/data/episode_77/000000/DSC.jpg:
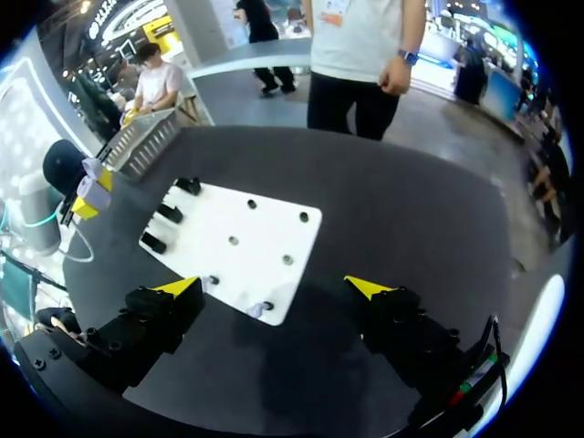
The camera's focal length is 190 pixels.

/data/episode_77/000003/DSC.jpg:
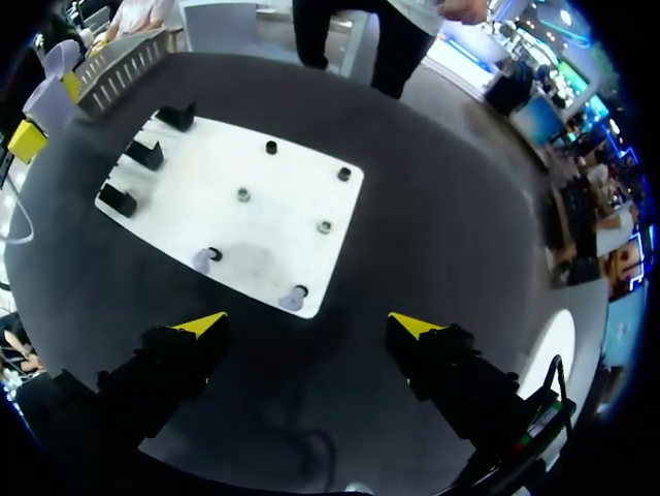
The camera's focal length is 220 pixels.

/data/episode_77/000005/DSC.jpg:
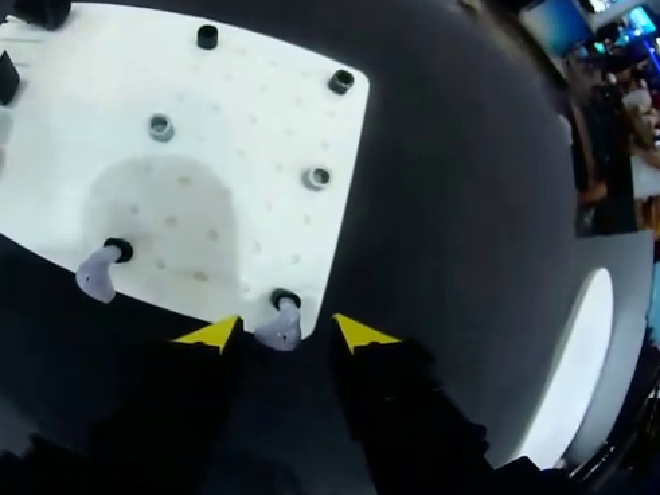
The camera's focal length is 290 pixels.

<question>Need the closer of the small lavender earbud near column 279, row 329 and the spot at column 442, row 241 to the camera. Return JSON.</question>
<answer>{"answer": "small lavender earbud near column 279, row 329"}</answer>
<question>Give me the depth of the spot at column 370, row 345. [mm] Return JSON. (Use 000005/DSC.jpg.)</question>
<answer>{"answer_mm": 93}</answer>
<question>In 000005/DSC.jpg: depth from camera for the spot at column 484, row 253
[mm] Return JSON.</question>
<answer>{"answer_mm": 194}</answer>
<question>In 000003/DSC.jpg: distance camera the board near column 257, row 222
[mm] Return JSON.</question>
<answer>{"answer_mm": 190}</answer>
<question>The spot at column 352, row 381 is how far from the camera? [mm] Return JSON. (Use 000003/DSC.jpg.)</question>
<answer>{"answer_mm": 172}</answer>
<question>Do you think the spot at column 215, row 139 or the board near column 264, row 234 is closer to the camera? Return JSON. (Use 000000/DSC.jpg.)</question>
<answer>{"answer": "board near column 264, row 234"}</answer>
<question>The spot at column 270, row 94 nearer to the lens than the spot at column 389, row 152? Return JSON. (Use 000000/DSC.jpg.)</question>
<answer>{"answer": false}</answer>
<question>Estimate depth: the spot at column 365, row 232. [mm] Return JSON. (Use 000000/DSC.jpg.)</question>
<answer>{"answer_mm": 233}</answer>
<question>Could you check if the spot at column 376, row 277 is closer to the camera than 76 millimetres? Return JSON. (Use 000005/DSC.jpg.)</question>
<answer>{"answer": false}</answer>
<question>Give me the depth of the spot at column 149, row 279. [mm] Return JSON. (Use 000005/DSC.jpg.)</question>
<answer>{"answer_mm": 110}</answer>
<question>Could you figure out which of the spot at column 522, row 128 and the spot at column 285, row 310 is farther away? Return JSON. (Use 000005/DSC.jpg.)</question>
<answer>{"answer": "spot at column 522, row 128"}</answer>
